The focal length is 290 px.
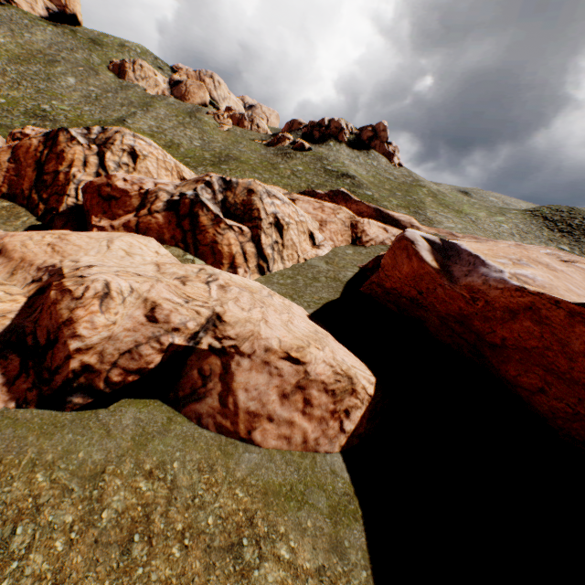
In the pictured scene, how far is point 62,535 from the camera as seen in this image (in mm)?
7887

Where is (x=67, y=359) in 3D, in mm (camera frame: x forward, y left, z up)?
(10594, 8160, -2433)

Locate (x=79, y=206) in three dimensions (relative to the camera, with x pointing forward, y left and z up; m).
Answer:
(23.88, 17.42, 7.05)

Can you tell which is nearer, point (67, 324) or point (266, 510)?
point (266, 510)

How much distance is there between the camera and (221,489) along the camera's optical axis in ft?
31.2

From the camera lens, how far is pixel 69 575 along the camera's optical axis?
7.30m

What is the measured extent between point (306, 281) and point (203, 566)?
17209mm

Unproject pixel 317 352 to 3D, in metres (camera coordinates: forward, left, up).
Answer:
(12.66, -1.09, -2.59)

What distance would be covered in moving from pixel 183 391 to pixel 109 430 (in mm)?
2676

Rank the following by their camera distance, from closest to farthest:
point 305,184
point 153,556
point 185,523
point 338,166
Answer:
point 153,556
point 185,523
point 305,184
point 338,166

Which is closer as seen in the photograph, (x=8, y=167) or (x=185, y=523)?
(x=185, y=523)

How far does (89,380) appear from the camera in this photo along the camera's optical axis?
1077 cm

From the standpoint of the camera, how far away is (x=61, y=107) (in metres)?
51.7

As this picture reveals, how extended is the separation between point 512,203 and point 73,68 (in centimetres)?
10919

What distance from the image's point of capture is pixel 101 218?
70.1 ft

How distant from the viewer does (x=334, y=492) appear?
9.88 meters

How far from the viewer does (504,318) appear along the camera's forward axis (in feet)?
42.0

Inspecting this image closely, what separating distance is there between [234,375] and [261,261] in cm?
1197

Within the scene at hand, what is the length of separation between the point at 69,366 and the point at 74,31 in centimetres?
11349

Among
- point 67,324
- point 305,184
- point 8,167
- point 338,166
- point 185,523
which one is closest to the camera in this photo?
point 185,523

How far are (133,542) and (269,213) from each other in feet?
66.6

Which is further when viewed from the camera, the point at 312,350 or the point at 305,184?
the point at 305,184

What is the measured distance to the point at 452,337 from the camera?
16.8m
